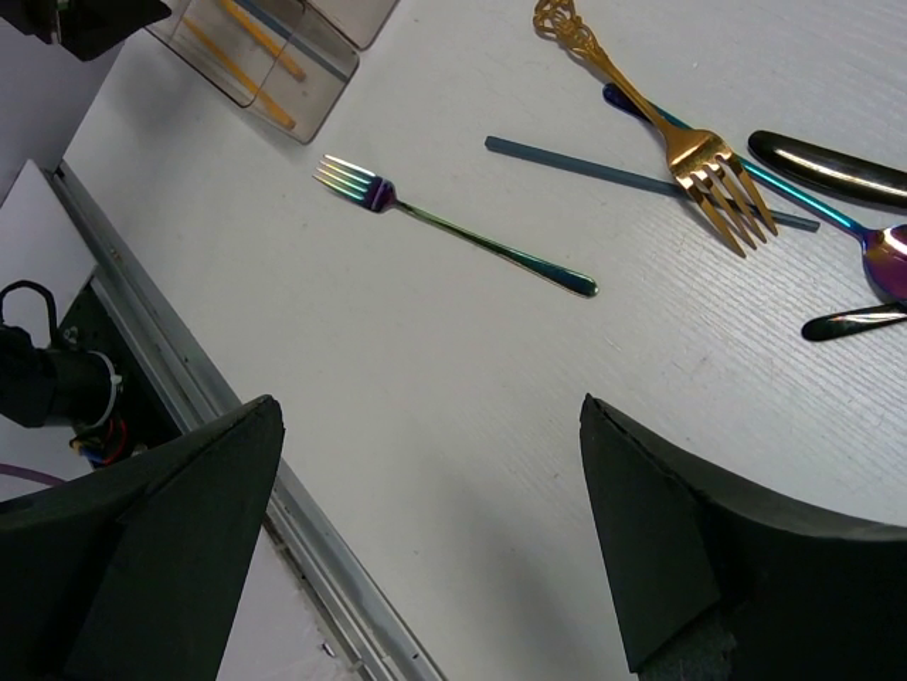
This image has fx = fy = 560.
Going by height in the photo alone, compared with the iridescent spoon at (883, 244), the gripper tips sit lower.
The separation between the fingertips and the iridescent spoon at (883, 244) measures 22.6 cm.
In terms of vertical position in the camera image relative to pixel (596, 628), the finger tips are further up.
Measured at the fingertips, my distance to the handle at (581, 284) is 18.6 cm.
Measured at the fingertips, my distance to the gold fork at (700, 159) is 20.7 cm.
